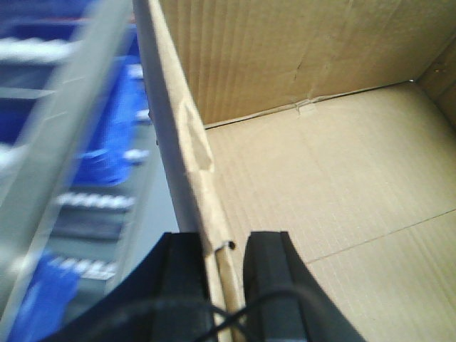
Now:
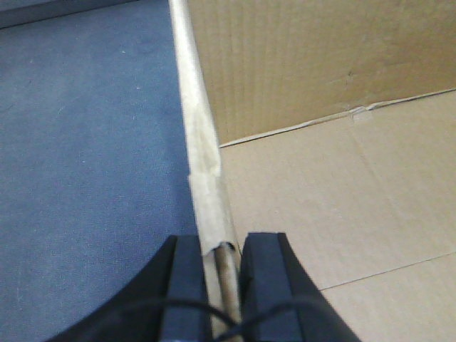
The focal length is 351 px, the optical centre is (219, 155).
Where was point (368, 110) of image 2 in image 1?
[312, 102]
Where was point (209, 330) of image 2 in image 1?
on the gripper
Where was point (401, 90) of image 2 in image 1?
[340, 84]
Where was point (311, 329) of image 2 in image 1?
on the gripper
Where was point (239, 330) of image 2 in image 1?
on the gripper
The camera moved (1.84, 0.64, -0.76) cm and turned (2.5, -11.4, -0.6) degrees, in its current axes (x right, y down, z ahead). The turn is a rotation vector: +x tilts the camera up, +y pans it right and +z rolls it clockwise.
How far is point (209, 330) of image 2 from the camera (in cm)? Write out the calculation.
In image 1: it moves with the camera, so can't triangulate
Depth by eye ≈ 7.6 cm
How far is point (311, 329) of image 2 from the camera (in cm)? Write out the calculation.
In image 1: it moves with the camera, so can't triangulate
Depth by eye ≈ 6.7 cm
